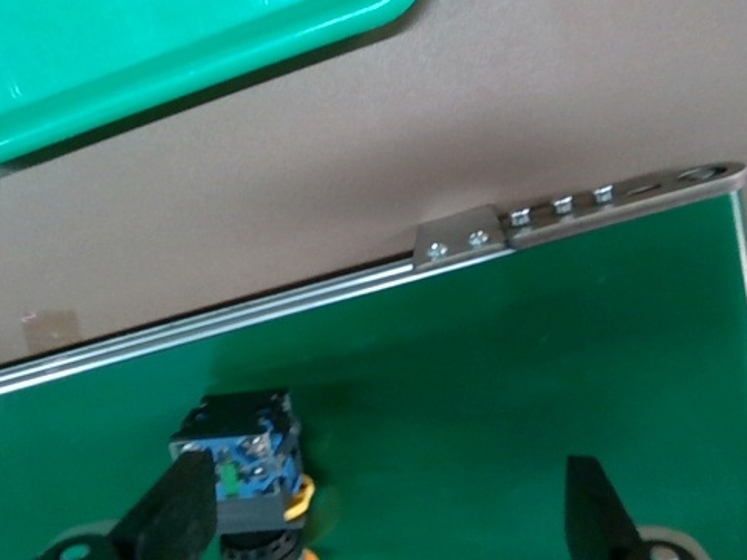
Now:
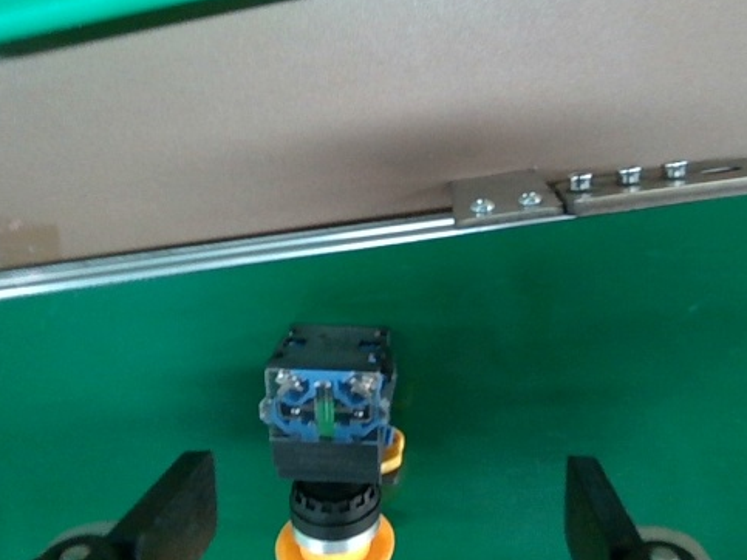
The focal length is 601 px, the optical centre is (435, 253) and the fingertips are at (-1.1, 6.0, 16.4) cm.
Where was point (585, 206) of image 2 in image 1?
[523, 240]
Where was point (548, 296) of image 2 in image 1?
[504, 323]
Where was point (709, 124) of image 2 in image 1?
[645, 140]
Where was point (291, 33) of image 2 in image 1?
[257, 114]
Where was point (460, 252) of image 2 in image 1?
[419, 295]
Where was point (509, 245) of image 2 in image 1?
[461, 282]
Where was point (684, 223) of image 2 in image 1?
[615, 243]
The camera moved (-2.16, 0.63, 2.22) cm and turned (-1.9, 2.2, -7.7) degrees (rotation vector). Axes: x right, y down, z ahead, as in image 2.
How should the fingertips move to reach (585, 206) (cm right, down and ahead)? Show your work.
In image 1: (523, 240)
Lens distortion: small
Without the rotation = (523, 240) rotated by (1.9, -2.2, 7.7) degrees = (502, 231)
Parallax in x = 502 - 585 = -83 px
Pixels from centre = 502 - 435 = 67 px
Depth = (focal length × move right - pixels from centre × move ahead) / parallax = (601 × (-2.16) - 67 × 2.22) / (-83) = (-1298.16 - 148.74) / (-83) = -1446.9 / (-83) = 17.4 cm
Right of the camera = (x - centre x) × depth / focal length = (585 - 435) × 17.4 / 601 = 4.3 cm
Down from the camera = (y - centre y) × depth / focal length = (206 - 253) × 17.4 / 601 = -1.4 cm
Offset = (right, down, depth) - fingertips = (4.3, -1.4, 17.4) - (-1.1, 6.0, 16.4) = (5.4, -7.4, 1.0) cm
Would closing now pinch that exact spot? no
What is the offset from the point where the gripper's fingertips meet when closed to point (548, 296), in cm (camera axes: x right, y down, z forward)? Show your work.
In image 1: (504, 323)
Lens distortion: small
Without the rotation = (504, 323) rotated by (1.9, -2.2, 7.7) degrees = (472, 310)
Parallax in x = 472 - 548 = -76 px
Pixels from centre = 472 - 435 = 37 px
Depth = (focal length × move right - pixels from centre × move ahead) / parallax = (601 × (-2.16) - 37 × 2.22) / (-76) = (-1298.16 - 82.14) / (-76) = -1380.3 / (-76) = 18.2 cm
Right of the camera = (x - centre x) × depth / focal length = (548 - 435) × 18.2 / 601 = 3.4 cm
Down from the camera = (y - centre y) × depth / focal length = (296 - 253) × 18.2 / 601 = 1.3 cm
Offset = (right, down, depth) - fingertips = (3.4, 1.3, 18.2) - (-1.1, 6.0, 16.4) = (4.5, -4.7, 1.8) cm
Would closing now pinch that exact spot? no
